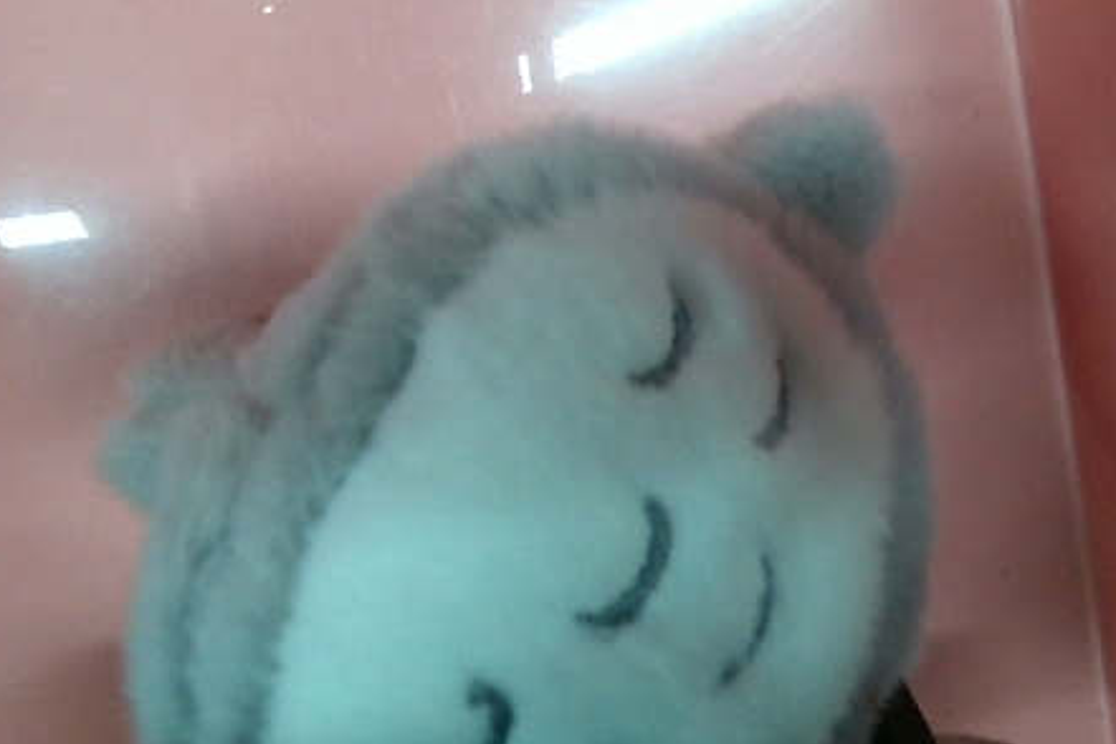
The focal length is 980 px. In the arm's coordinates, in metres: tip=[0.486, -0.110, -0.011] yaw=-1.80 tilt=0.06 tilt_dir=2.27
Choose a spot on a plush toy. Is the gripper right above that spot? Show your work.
Plush toy: at (530, 588)
Where the gripper would land: (576, 659)
Gap right in the picture: about 0.004 m
Gap up in the picture: about 0.046 m
Picture right, in the arm's axes = (cos(yaw), sin(yaw)) = (cos(-1.80), sin(-1.80)) = (-0.227, -0.974)
Picture up, in the arm's axes = (-sin(yaw), cos(yaw)) = (0.974, -0.227)
Move = gap right * picture right + gap up * picture up = 0.004 * (-0.227, -0.974) + 0.046 * (0.974, -0.227) = (0.044, -0.014) m
Goal = tip + move = (0.486, -0.110) + (0.044, -0.014) = (0.530, -0.124) m
Distance to move = sqrt(0.044^2 + (-0.014)^2) = 0.046 m
Lined up (within 0.02 m)? 0.046 >= 0.02, so no
